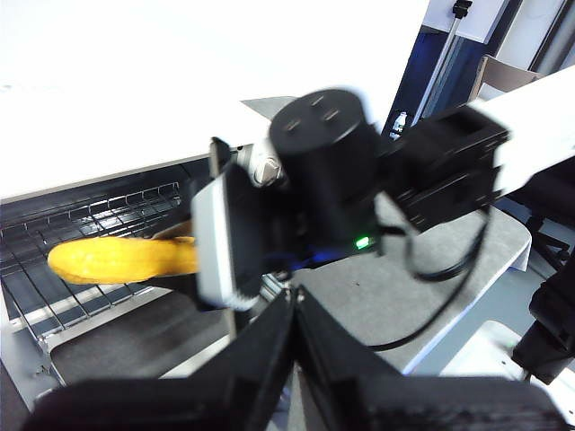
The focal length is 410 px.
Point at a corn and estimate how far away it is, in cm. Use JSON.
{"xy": [111, 259], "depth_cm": 20.1}
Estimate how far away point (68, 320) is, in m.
0.439
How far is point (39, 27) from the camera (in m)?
0.696
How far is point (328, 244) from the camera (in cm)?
25.2
